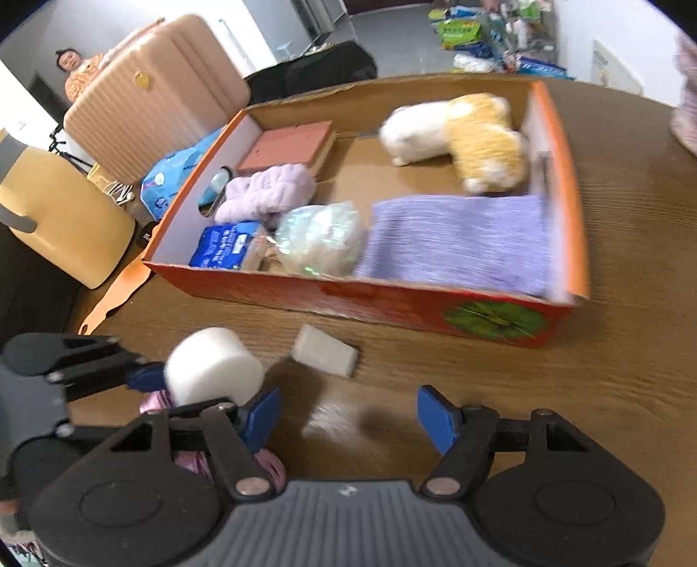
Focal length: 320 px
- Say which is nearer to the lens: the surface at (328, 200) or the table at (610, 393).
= table at (610, 393)
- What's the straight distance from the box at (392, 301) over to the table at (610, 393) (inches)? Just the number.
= 6.4
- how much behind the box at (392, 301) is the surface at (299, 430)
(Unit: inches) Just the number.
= 1.4
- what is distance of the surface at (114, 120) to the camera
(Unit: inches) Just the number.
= 13.5
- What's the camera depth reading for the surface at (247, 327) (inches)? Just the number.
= 10.7
